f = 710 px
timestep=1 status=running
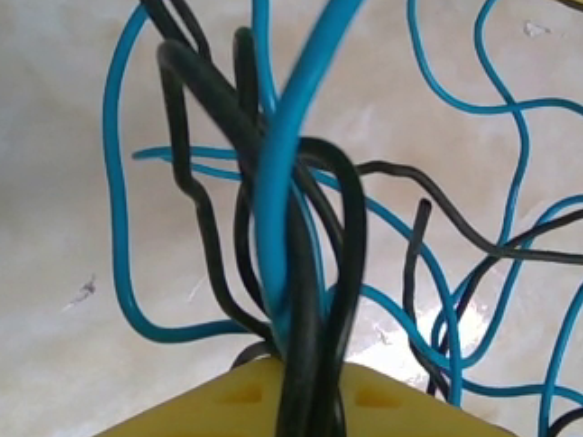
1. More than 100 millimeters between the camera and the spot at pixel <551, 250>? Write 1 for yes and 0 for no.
1
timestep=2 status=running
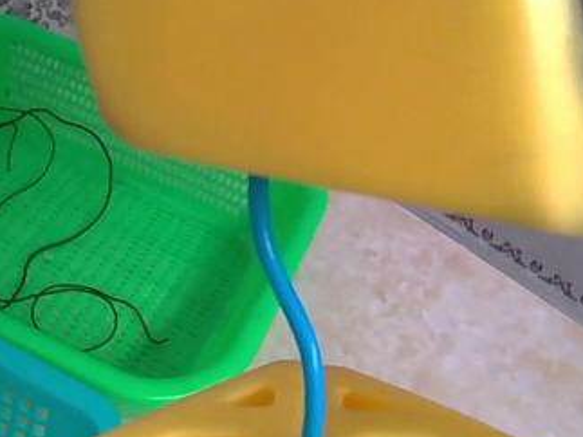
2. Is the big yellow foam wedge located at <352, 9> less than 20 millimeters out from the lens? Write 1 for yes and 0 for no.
0
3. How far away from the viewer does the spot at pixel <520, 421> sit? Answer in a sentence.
As far as I can tell, the spot at pixel <520, 421> is 576 millimeters from the camera.
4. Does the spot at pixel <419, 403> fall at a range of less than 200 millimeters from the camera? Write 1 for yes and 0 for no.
1
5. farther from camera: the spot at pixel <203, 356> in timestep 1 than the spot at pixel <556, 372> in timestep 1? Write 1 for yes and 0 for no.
0
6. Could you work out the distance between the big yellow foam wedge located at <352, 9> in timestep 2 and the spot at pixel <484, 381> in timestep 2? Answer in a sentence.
Measured point to point, the big yellow foam wedge located at <352, 9> in timestep 2 and the spot at pixel <484, 381> in timestep 2 are 588 millimeters apart.
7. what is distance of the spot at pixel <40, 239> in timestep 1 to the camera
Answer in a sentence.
From the lens, the spot at pixel <40, 239> in timestep 1 is about 194 millimeters away.
